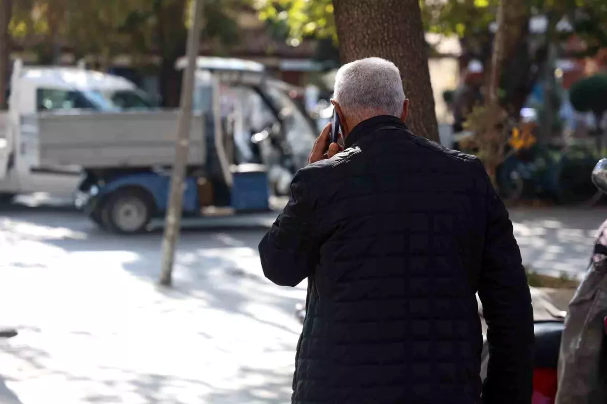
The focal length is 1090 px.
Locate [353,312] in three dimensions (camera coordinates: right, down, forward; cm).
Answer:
(12, 26, 260)

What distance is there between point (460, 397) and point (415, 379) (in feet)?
0.42

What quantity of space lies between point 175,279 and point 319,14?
502cm

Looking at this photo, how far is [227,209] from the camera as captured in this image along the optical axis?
1521 cm

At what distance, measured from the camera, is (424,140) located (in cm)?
278

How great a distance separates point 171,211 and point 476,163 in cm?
786

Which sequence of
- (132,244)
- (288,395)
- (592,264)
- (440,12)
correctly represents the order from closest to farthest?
(592,264) → (288,395) → (132,244) → (440,12)

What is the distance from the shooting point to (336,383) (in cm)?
259

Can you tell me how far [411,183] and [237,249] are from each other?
10.7 meters

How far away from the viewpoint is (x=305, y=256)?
8.93 ft

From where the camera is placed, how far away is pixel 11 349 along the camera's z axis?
24.5 feet

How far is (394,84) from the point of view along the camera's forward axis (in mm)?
2793

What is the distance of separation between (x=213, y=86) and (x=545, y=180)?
6285 millimetres

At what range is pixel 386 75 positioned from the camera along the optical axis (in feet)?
9.07

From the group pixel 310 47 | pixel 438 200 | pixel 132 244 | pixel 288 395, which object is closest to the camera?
pixel 438 200

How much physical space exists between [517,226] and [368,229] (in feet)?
43.2

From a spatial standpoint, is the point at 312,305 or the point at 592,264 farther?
the point at 592,264

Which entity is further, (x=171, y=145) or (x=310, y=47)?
(x=310, y=47)

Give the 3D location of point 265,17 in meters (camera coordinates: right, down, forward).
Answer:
(-0.61, -2.97, 17.59)

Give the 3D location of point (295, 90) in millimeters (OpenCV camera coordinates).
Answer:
(-146, -1950, 19141)

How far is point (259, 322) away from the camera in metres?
8.61

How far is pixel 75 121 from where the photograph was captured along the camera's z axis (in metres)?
14.6
